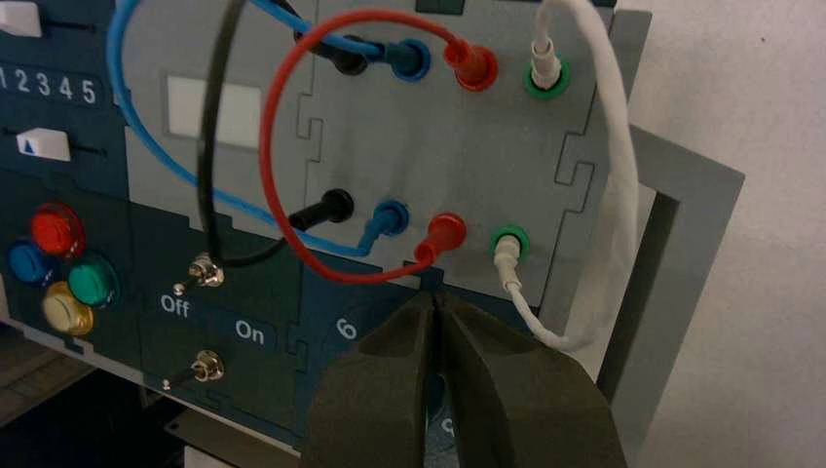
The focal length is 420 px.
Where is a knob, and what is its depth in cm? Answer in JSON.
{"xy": [70, 317], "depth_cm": 23.0}
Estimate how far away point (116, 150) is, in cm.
19.9
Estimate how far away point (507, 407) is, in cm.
7.1
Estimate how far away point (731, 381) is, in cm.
21.8
